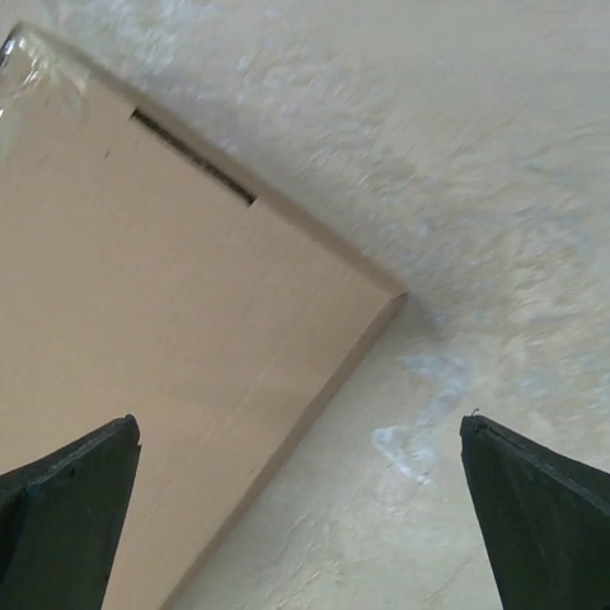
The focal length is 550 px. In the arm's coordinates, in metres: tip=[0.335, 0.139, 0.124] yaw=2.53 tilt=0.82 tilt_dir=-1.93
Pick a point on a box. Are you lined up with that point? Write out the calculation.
Box: pixel (104, 282)
Going straight down, the gripper lands at: (333, 386)
Error right in the picture ≈ -0.089 m
Error up in the picture ≈ 0.036 m
Picture right, in the arm's axes = (cos(yaw), sin(yaw)) = (cos(2.53), sin(2.53)) = (-0.819, 0.574)
Picture up, in the arm's axes = (-sin(yaw), cos(yaw)) = (-0.574, -0.819)
Move = error right × picture right + error up × picture up = -0.089 × (-0.819, 0.574) + 0.036 × (-0.574, -0.819) = (0.052, -0.081) m
Target = tip + move = (0.335, 0.139) + (0.052, -0.081) = (0.387, 0.058) m
Length of the move = √(0.052² + (-0.081)²) = 0.096 m
Lined up (within 0.02 m)? 0.096 ≥ 0.02, so no
